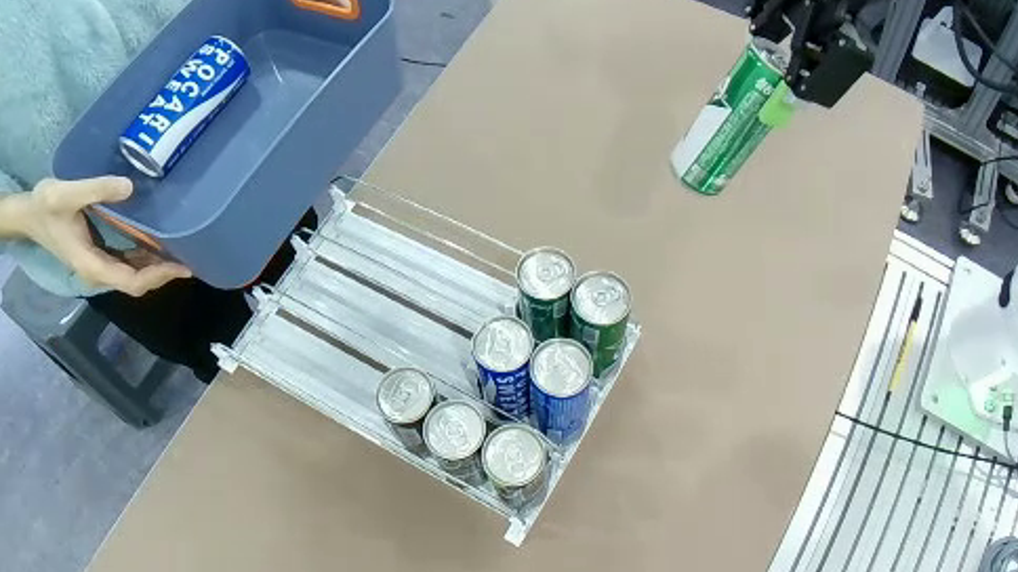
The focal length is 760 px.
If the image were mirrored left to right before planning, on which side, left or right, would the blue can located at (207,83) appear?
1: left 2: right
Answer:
2
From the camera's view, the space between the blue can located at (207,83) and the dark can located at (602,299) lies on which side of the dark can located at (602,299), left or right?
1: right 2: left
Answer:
2
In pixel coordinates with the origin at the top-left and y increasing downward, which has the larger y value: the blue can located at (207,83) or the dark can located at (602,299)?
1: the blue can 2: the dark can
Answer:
2
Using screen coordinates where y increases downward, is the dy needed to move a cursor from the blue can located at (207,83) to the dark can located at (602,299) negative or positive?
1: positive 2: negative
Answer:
1
